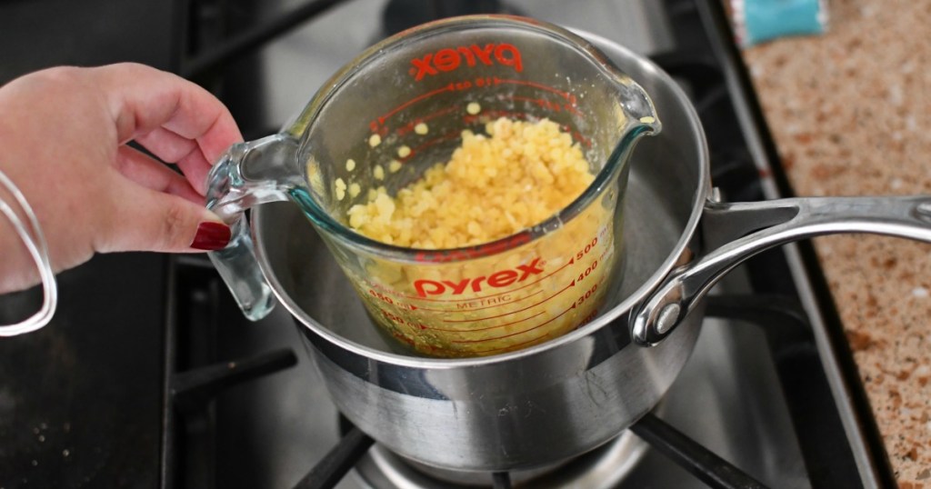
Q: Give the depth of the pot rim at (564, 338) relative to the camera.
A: 18.1 in
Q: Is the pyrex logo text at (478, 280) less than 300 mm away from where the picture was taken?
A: No
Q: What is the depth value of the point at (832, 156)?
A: 24.3 in
